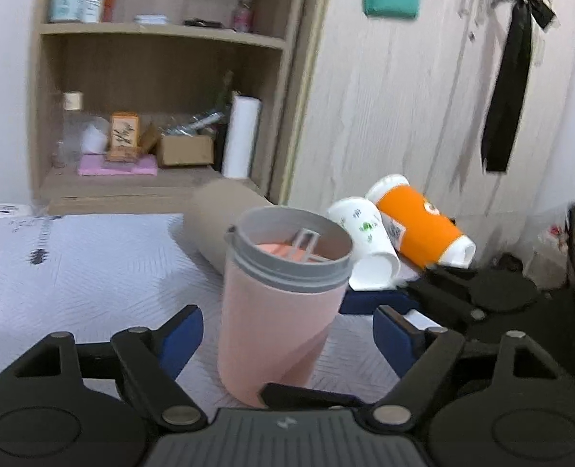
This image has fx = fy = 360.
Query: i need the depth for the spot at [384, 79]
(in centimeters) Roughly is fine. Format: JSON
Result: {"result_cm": 67}
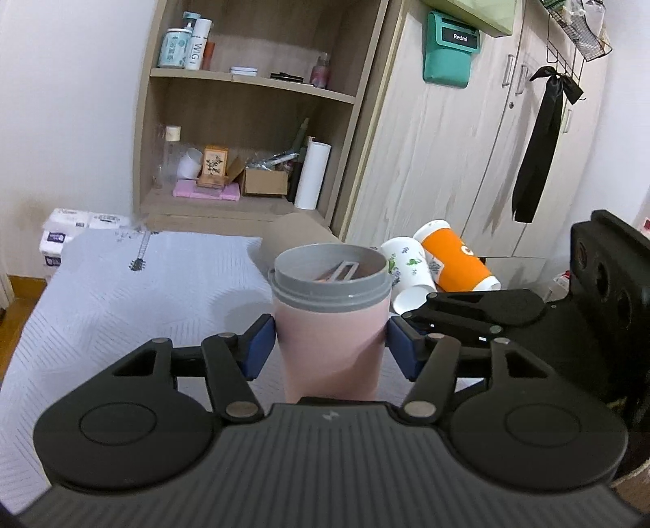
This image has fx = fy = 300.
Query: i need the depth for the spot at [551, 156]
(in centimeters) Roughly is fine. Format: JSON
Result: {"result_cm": 65}
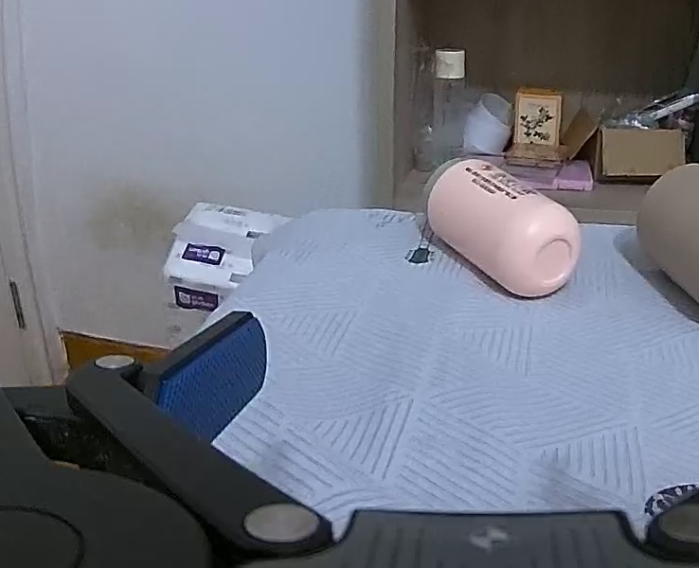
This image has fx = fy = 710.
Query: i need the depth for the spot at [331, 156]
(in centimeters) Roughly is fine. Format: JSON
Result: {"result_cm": 122}
